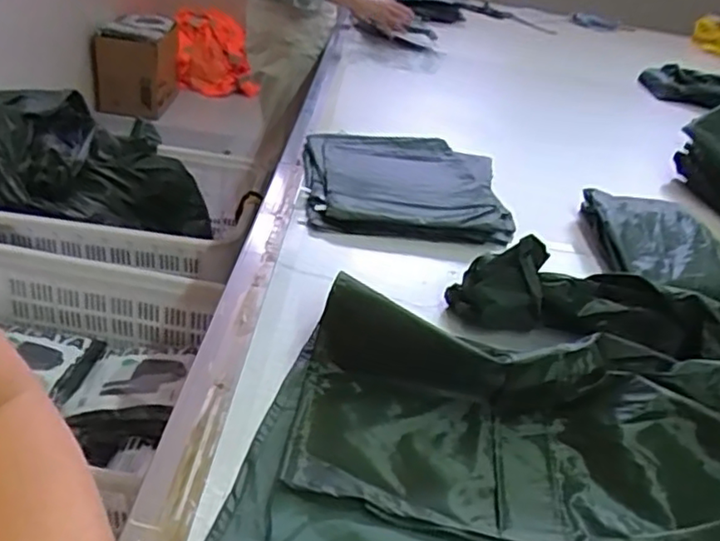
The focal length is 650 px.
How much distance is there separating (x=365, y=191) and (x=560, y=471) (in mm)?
522

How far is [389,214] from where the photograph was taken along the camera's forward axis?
0.94 m

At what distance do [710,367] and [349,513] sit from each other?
40.0 cm

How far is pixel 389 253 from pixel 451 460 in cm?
37.0

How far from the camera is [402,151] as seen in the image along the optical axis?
3.818ft

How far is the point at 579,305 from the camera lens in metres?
0.73

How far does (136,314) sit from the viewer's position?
148.6 centimetres

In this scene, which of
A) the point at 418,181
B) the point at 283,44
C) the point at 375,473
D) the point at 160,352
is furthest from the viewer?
the point at 283,44

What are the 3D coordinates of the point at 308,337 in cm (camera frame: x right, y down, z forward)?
(-5.7, 7.3, 70.6)

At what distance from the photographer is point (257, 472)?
0.54 m

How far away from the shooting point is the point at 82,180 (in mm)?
1799

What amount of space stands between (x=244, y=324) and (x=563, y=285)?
0.36 meters

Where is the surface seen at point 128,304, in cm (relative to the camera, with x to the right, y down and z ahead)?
(-53.1, 7.7, 147.9)

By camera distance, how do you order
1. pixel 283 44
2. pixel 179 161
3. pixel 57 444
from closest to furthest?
pixel 57 444
pixel 283 44
pixel 179 161

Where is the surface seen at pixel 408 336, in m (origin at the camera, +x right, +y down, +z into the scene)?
(0.048, 0.065, 0.638)

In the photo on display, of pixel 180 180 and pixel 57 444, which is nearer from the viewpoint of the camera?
pixel 57 444

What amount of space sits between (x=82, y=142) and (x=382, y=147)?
41.57 inches

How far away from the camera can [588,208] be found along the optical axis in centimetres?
103.9

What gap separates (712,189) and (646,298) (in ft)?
2.05

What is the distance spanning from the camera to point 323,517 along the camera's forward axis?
51.1cm

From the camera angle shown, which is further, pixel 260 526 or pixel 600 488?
pixel 600 488

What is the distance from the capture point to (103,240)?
159.2cm

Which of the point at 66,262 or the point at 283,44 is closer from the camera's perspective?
the point at 66,262
